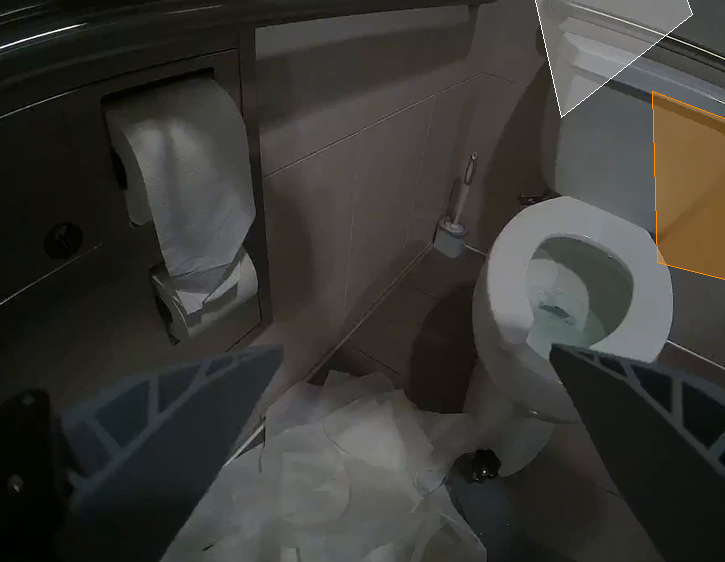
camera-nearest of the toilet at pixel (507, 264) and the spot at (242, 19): the spot at (242, 19)
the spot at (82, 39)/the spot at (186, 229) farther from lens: the spot at (186, 229)
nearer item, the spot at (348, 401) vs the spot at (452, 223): the spot at (348, 401)
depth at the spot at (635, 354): 581 mm
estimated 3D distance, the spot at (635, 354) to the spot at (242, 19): 688 mm
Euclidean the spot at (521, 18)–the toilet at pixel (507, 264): 696 mm
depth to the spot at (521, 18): 915 mm
